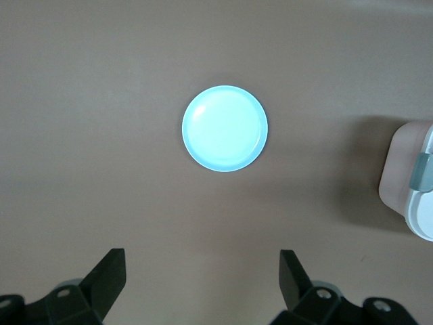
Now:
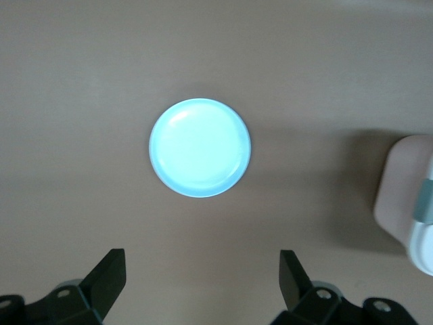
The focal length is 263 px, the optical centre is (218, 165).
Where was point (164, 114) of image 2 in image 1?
[195, 99]
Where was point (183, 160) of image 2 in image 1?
[209, 139]
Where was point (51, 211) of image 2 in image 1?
[95, 181]
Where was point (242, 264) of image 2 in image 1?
[258, 235]
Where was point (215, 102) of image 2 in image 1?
[238, 89]
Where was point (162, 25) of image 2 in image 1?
[195, 23]
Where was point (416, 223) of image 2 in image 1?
[412, 192]
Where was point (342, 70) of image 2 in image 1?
[350, 63]
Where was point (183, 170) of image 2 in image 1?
[209, 148]
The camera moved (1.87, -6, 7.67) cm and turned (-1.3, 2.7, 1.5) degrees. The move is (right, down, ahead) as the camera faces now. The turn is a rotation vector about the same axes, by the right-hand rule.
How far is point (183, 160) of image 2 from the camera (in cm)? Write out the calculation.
Same point in image 1: (209, 139)
Lens distortion: small
Corrected for the turn = (209, 139) rotated by (1.3, -2.7, -1.5) degrees = (196, 133)
Disparity in y = 133 - 160 = -27 px
Pixels from centre = 133 - 165 = -32 px
Depth = (focal length * move down - pixels from centre * move ahead) / disparity = (263 * (-6) - (-32) * 7.67) / (-27) = (-1578 - (-245.44)) / (-27) = -1332.56 / (-27) = 49.4 cm
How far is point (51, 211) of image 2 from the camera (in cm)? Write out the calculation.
Same point in image 1: (95, 181)
Lens distortion: small
Corrected for the turn = (95, 181) rotated by (1.3, -2.7, -1.5) degrees = (80, 179)
Disparity in y = 179 - 211 = -32 px
Pixels from centre = 179 - 165 = 14 px
Depth = (focal length * move down - pixels from centre * move ahead) / disparity = (263 * (-6) - 14 * 7.67) / (-32) = (-1578 - 107.38) / (-32) = -1685.38 / (-32) = 52.7 cm
